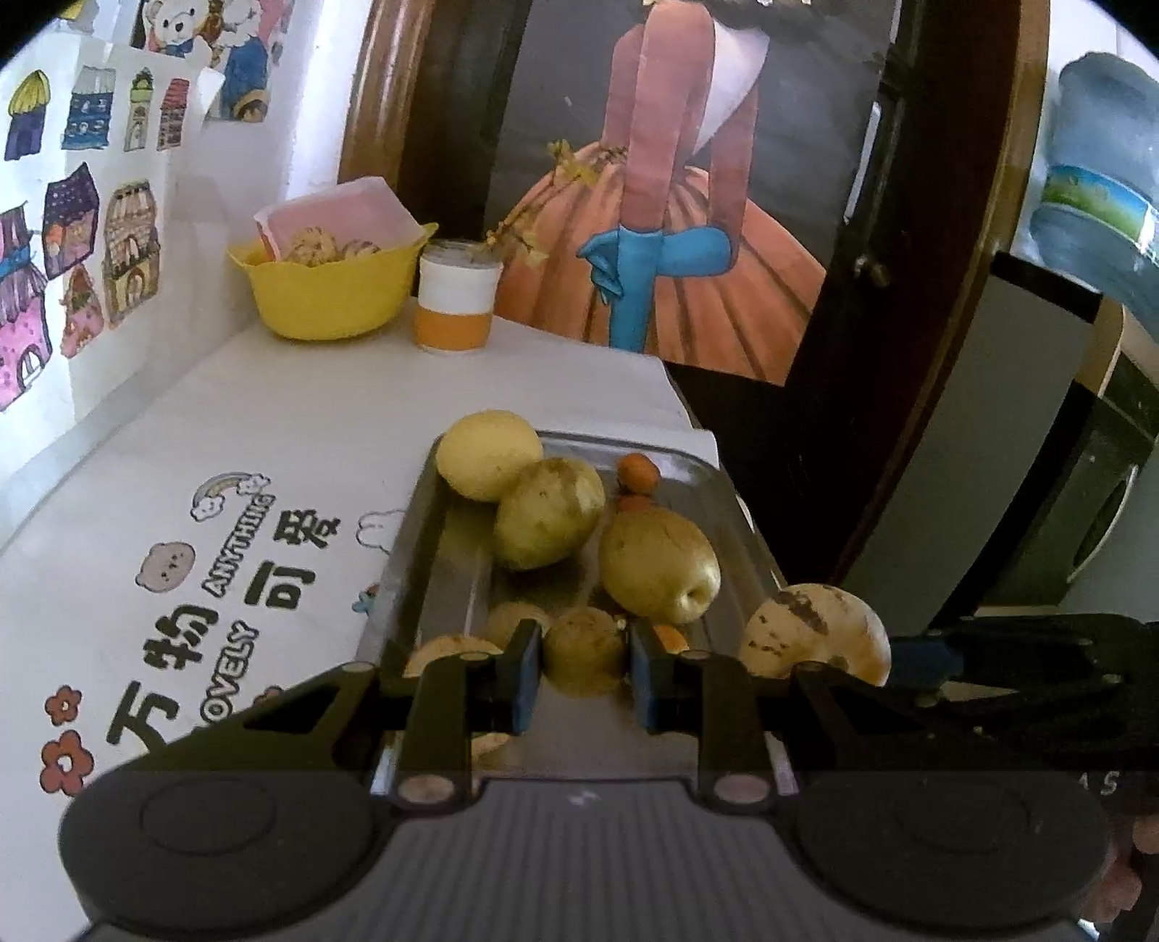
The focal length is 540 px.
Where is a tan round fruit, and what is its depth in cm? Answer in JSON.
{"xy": [480, 456], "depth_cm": 30.0}
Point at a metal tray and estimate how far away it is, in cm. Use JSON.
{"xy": [440, 583], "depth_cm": 26.4}
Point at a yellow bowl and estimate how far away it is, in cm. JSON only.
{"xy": [340, 299], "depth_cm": 43.4}
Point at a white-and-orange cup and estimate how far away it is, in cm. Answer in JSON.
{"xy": [456, 272], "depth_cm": 46.2}
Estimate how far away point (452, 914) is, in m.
0.037
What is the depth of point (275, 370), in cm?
41.7
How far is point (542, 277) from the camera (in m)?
0.818
